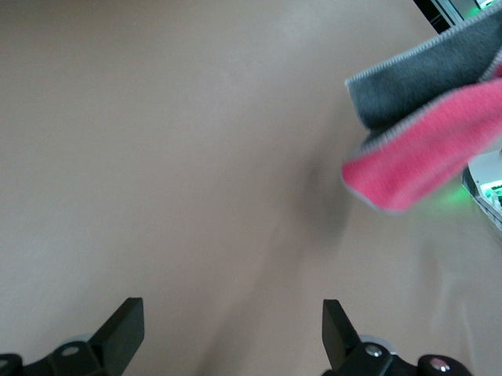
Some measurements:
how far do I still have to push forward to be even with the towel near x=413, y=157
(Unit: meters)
Around 0.118 meters.
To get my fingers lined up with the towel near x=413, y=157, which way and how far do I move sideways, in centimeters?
Right 15.6 centimeters.
